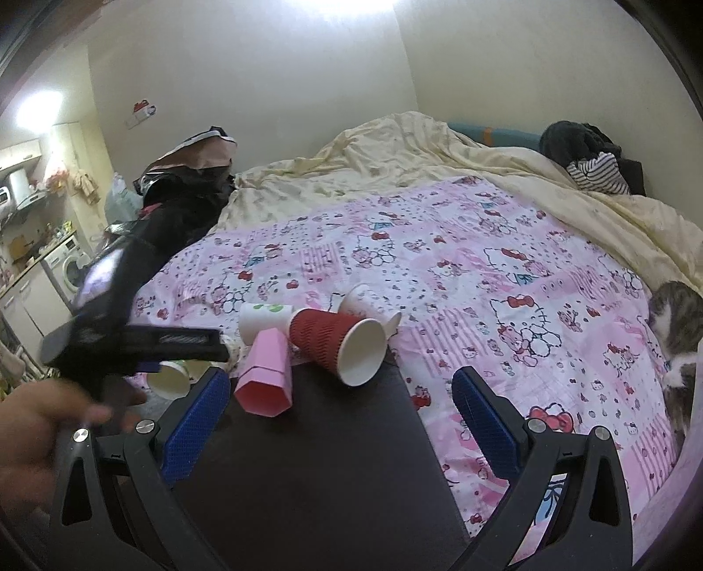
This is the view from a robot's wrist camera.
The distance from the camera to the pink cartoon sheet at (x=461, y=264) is 47.4 cm.
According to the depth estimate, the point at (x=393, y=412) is 29.0 cm from the camera.
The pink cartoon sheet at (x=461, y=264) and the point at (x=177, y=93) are 177.3 cm apart.
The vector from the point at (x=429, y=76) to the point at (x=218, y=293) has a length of 161.2 cm.
